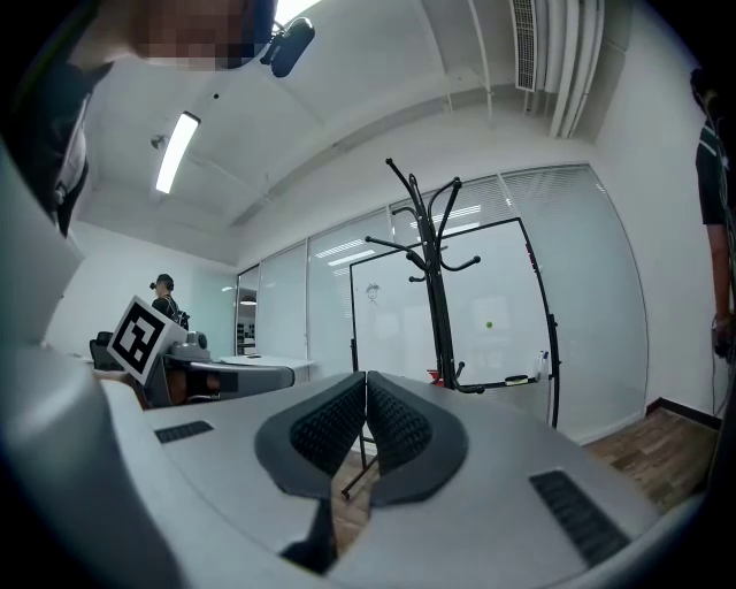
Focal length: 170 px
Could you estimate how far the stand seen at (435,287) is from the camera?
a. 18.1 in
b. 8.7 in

a

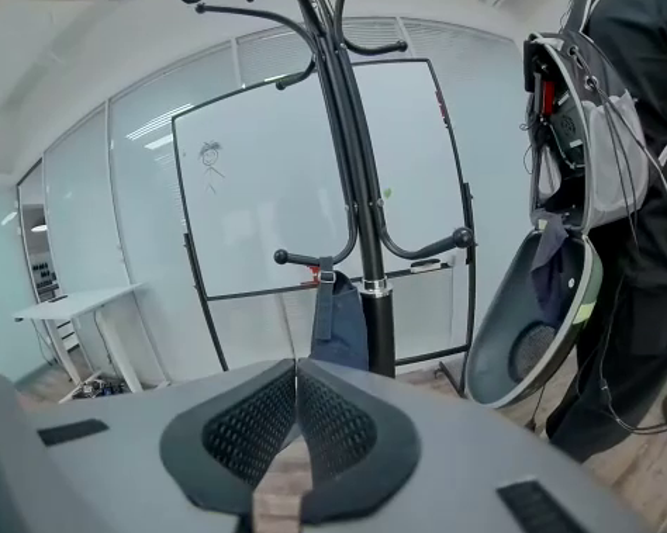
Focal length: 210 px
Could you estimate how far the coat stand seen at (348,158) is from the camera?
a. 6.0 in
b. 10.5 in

b

